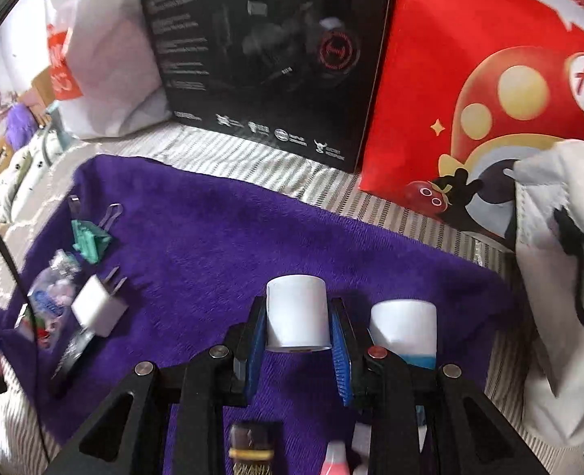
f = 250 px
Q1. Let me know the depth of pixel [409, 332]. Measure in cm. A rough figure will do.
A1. 10 cm

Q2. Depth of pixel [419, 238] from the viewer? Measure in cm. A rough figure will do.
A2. 17 cm

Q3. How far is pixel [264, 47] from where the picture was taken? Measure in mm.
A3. 133 mm

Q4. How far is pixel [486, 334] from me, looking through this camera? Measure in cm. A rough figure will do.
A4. 9 cm

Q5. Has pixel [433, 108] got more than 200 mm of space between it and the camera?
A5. no

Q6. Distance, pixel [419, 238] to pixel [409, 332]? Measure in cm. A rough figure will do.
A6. 9 cm

